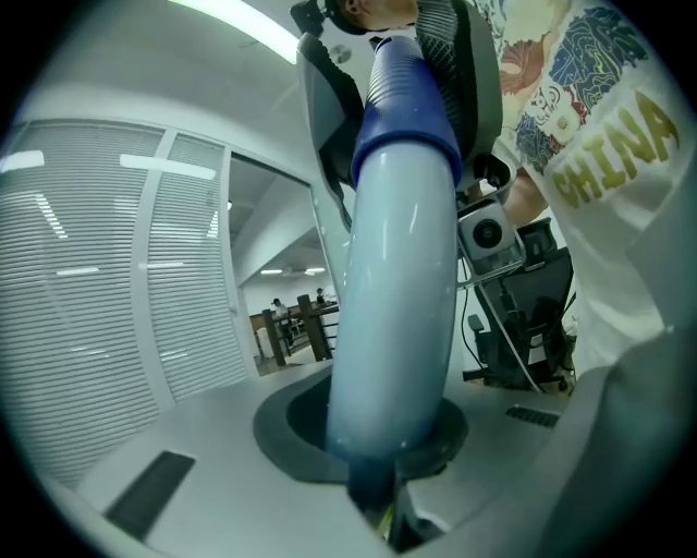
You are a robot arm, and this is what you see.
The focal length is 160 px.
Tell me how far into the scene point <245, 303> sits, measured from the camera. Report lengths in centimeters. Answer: Roughly 402.3 cm
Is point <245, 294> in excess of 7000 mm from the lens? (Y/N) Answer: N
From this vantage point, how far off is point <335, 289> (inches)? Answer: Roughly 63.5 in
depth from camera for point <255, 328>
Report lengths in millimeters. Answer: Roughly 4092 mm
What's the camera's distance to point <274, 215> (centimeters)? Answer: Roughly 286.1 cm
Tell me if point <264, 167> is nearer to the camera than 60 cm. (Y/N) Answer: N
